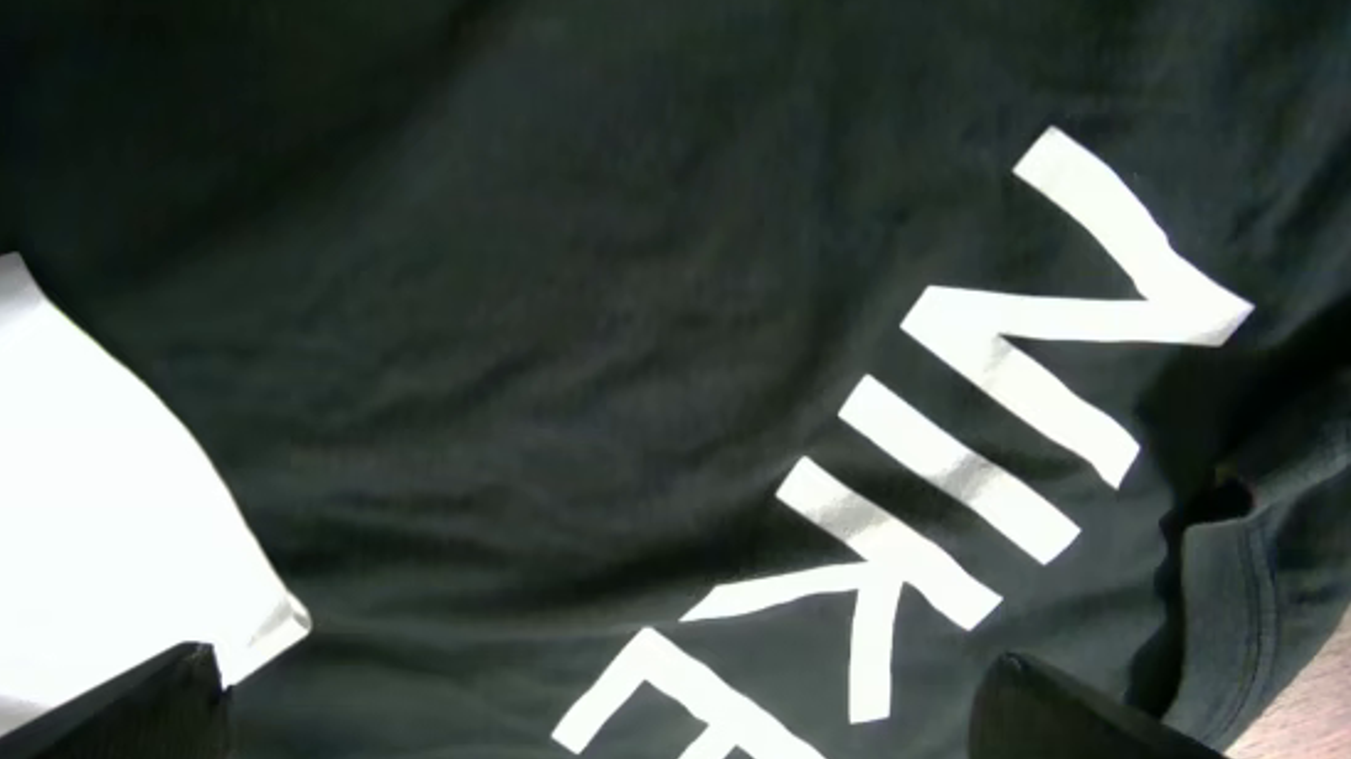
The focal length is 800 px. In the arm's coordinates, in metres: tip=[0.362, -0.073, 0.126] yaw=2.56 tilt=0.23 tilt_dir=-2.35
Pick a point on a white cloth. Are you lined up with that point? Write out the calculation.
White cloth: at (40, 550)
Going straight down, the gripper lands at: (579, 421)
Error right in the picture ≈ -0.158 m
Error up in the picture ≈ -0.038 m
Picture right, in the arm's axes = (cos(yaw), sin(yaw)) = (cos(2.56), sin(2.56)) = (-0.836, 0.549)
Picture up, in the arm's axes = (-sin(yaw), cos(yaw)) = (-0.549, -0.836)
Move = error right × picture right + error up × picture up = -0.158 × (-0.836, 0.549) + (-0.038) × (-0.549, -0.836) = (0.153, -0.055) m
Target = tip + move = (0.362, -0.073) + (0.153, -0.055) = (0.515, -0.128) m
Distance to move = √(0.153² + (-0.055)²) = 0.163 m
Lined up (within 0.02 m)? 0.163 ≥ 0.02, so no
